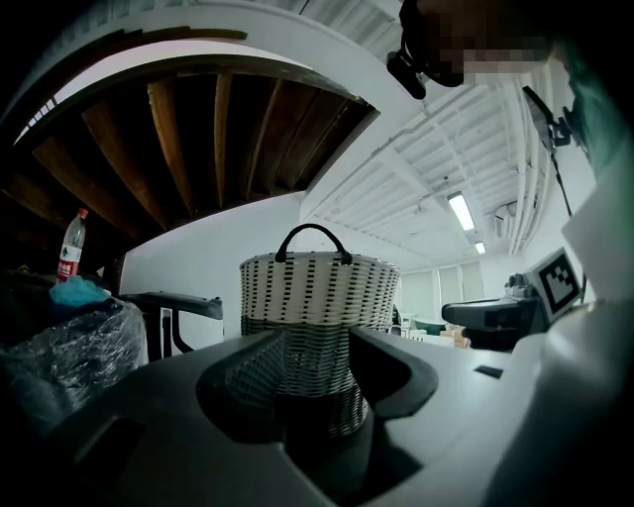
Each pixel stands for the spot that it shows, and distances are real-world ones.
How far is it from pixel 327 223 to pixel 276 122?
219.0cm

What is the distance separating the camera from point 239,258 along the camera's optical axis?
1372mm

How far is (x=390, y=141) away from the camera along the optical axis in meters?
0.97

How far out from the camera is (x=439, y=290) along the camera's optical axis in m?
4.49

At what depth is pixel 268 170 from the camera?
1270 mm

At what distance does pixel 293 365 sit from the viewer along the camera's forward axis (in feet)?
0.78

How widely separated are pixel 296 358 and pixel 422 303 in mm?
6540

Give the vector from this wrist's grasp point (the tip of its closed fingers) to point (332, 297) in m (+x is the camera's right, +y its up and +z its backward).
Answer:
(0.021, -0.023, -0.150)

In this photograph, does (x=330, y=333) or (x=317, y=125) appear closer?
(x=330, y=333)

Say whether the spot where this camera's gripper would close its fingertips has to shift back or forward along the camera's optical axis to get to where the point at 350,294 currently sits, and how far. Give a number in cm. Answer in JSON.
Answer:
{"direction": "forward", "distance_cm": 15.6}

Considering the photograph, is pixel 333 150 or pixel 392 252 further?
pixel 392 252

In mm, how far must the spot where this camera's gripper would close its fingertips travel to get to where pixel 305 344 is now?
175

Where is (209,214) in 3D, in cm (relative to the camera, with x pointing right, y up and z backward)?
(-104.3, 39.7, -125.4)

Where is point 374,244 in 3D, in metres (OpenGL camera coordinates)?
(1.572, 0.286, -3.813)

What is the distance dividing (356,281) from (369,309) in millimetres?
72

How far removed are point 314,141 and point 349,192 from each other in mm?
1052

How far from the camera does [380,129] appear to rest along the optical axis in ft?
2.93

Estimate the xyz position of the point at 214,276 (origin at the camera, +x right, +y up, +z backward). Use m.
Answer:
(-0.938, -0.204, -1.216)

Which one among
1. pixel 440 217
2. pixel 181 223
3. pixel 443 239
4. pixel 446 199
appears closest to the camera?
pixel 181 223

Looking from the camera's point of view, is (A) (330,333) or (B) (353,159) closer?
(A) (330,333)

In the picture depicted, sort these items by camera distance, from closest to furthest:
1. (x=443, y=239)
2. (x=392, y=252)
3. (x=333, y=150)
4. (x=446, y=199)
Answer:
(x=333, y=150) → (x=446, y=199) → (x=443, y=239) → (x=392, y=252)

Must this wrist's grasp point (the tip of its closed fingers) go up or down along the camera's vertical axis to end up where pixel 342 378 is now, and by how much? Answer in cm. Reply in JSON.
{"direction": "down", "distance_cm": 19.6}

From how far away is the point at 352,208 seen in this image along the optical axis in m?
2.40

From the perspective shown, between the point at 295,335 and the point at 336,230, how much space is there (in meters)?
2.92

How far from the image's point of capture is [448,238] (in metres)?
2.90

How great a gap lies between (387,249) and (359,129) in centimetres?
356.6

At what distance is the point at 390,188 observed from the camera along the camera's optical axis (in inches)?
71.86
